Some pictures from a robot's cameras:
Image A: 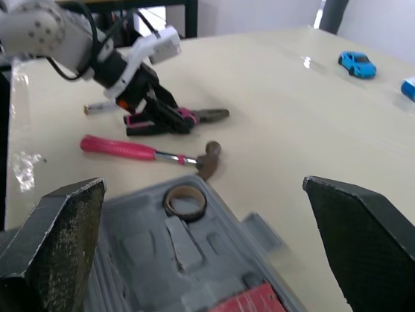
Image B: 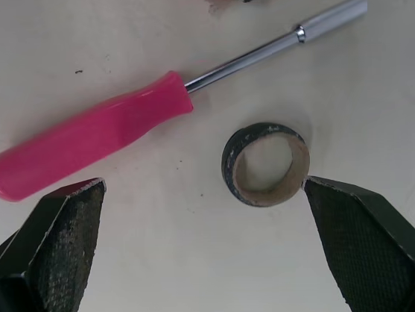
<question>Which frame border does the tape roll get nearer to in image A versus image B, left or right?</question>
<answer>left</answer>
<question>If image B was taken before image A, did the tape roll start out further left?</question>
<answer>no</answer>
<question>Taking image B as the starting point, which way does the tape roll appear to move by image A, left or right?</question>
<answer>left</answer>
